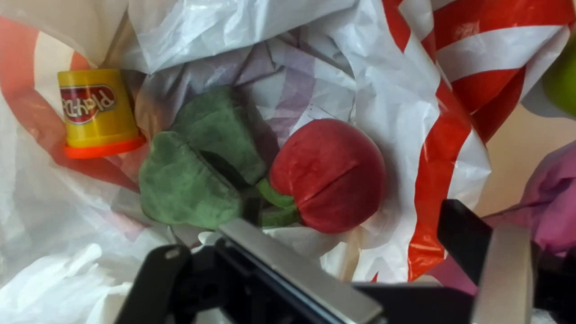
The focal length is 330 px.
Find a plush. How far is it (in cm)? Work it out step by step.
Pixel: (333, 176)
Opposite edges: (295, 131), (367, 218)
Apparent size = sqrt((367 - 295)**2 + (218 - 131)**2) = 113 px
Actual size ~ 7.6 cm
Depth = focal length * actual size / apparent size = 330 * 7.6 / 113 = 22.2 cm
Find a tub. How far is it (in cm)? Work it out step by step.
Pixel: (99, 112)
Opposite edges: (97, 69), (105, 156)
Apparent size = sqrt((105 - 97)**2 + (156 - 69)**2) = 87 px
Actual size ~ 5.7 cm
Depth = focal length * actual size / apparent size = 330 * 5.7 / 87 = 21.6 cm
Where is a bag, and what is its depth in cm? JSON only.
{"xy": [404, 112], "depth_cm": 21.1}
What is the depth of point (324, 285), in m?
0.083
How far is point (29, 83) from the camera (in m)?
0.228
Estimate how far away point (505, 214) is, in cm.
28.5
